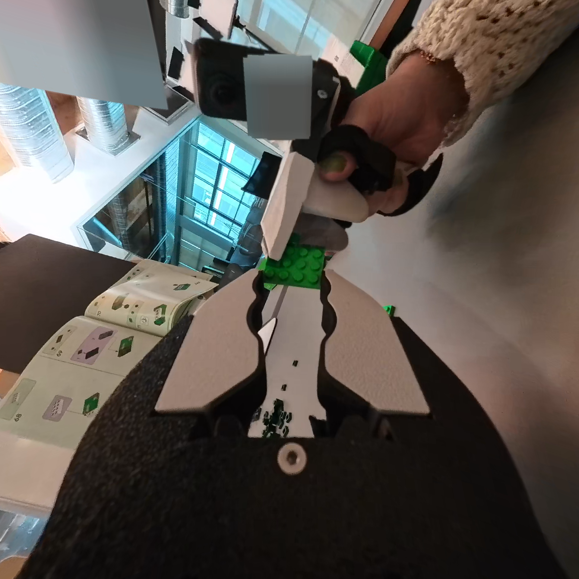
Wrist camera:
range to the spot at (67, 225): 243.1 cm.
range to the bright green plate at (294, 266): 13.6 cm.
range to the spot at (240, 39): 348.2 cm.
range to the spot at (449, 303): 15.4 cm.
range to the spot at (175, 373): 7.1 cm.
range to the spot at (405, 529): 4.1 cm.
